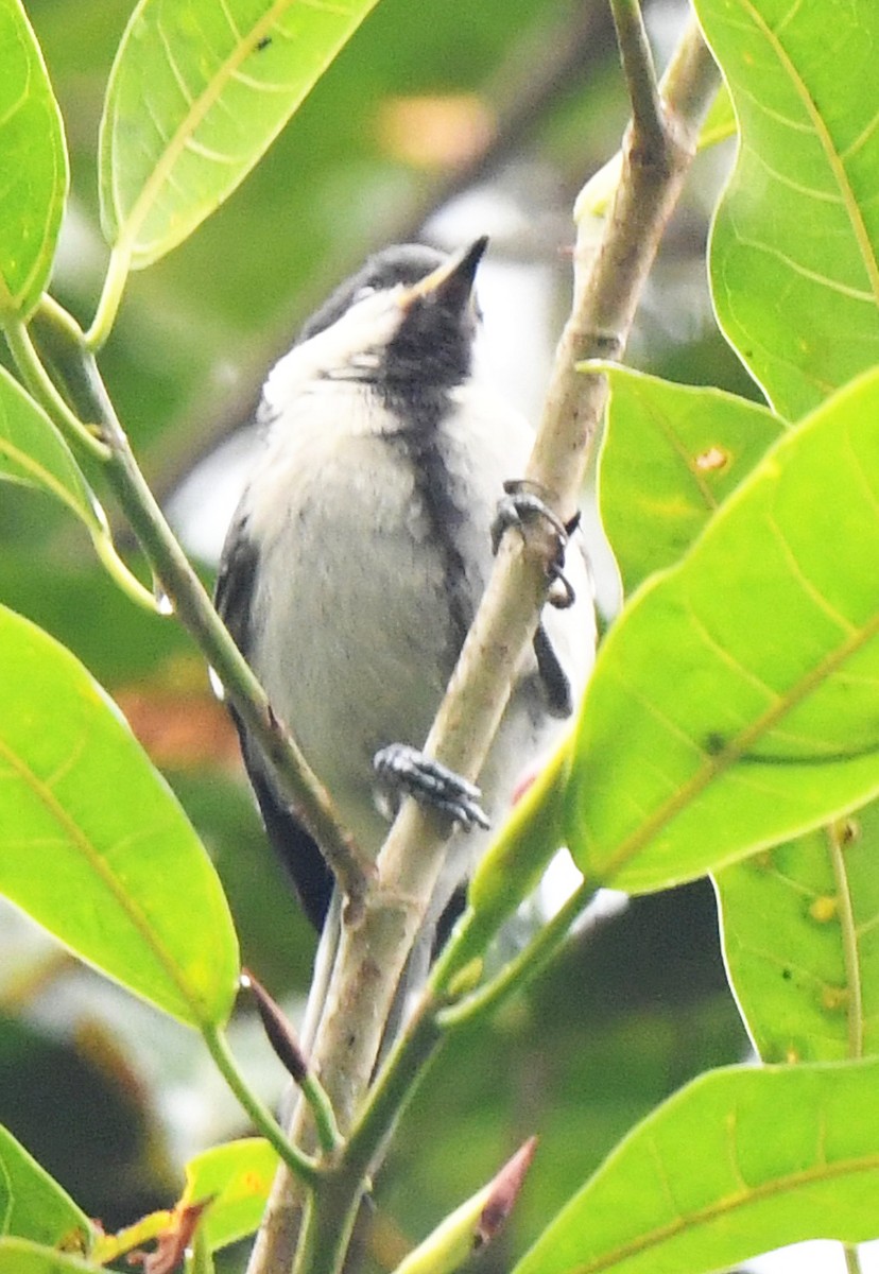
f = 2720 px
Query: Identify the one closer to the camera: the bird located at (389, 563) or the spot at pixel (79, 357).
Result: spot at pixel (79, 357)
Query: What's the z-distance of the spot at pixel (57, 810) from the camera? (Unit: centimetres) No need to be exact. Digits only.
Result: 19
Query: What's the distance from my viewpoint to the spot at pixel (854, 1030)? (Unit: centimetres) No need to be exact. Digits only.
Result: 21
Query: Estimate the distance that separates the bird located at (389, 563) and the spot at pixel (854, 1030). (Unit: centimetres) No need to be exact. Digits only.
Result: 12
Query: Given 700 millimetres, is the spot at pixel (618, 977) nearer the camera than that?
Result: yes
